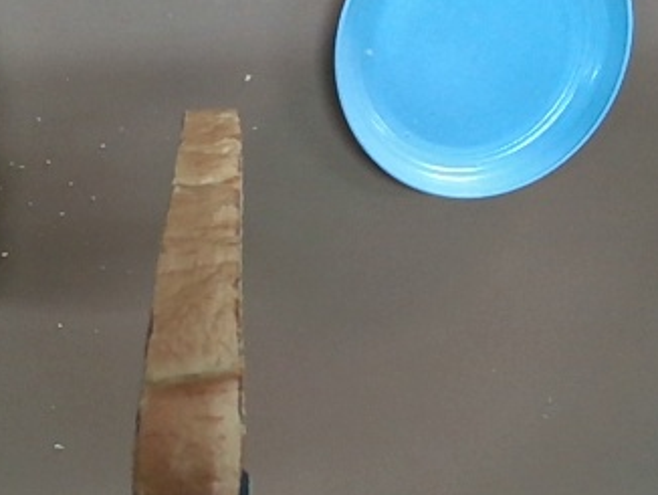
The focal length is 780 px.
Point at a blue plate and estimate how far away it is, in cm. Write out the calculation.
Pixel: (487, 17)
Edge pixels: (338, 41), (630, 41)
Span in the image = 630 - 338 = 292 px
Actual span ≈ 19.6 cm
Distance from the camera = focal length * actual span / span in the image = 780 * 19.6 / 292 = 52.4 cm
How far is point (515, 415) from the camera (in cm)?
63.6
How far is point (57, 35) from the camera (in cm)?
48.0
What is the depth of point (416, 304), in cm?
58.5
